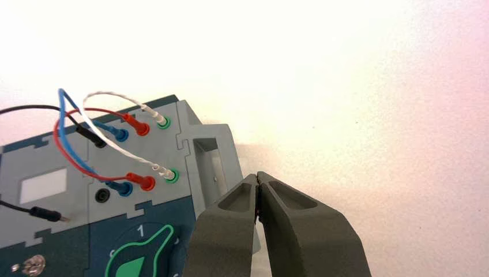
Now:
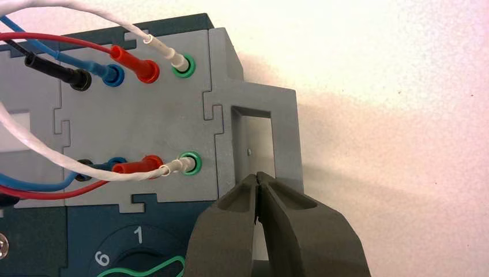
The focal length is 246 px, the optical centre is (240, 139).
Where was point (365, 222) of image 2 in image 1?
hidden
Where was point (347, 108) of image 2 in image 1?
[283, 143]
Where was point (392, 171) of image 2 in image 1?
[322, 178]
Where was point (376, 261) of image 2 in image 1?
hidden
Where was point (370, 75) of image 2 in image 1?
[294, 120]
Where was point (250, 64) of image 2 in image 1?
hidden
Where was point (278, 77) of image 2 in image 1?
[236, 130]
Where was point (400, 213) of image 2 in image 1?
[334, 208]
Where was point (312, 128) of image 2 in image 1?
[263, 159]
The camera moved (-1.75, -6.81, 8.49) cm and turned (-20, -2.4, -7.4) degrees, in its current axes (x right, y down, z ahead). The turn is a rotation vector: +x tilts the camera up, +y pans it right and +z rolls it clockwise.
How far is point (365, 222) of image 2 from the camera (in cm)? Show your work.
Same point in image 1: hidden, so can't triangulate
Estimated depth ≈ 20.2 cm
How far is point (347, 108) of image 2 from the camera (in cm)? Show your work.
Same point in image 1: (283, 143)
Lens distortion: small
With the camera's turn undone = (283, 143) rotated by (20, 2.4, 7.4) degrees = (301, 61)
Parallax in y = 61 - 108 = -47 px
Pixels from centre = 61 - 139 = -78 px
Depth = (focal length · move down - pixels from centre · move ahead) / parallax = (246 · (-6.81) - (-78) · 8.49) / (-47) = (-1675.26 - (-662.22)) / (-47) = -1013.04 / (-47) = 21.6 cm
